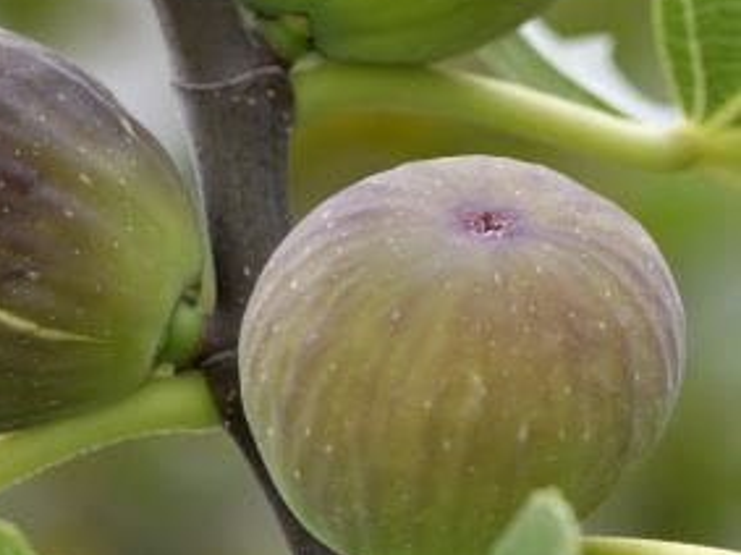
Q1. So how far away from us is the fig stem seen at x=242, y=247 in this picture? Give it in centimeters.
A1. 44.1

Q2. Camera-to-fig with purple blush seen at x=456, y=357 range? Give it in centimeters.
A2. 39.9

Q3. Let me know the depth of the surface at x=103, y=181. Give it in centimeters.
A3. 43.6

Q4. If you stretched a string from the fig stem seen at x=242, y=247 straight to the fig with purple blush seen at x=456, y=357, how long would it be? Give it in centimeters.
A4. 4.9

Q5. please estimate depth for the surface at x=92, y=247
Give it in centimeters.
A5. 43.3

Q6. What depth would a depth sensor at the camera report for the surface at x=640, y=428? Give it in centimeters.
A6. 40.8

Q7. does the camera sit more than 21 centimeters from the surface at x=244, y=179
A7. yes

